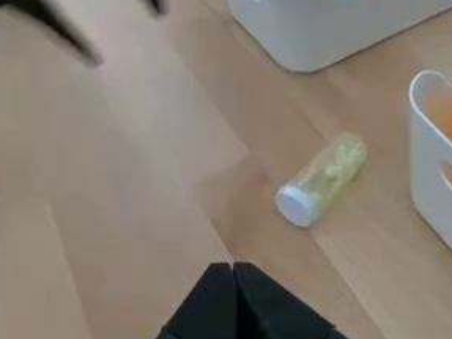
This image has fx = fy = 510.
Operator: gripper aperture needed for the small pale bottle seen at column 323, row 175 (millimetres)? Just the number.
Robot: 26
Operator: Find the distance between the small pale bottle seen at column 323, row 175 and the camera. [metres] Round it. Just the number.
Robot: 0.31
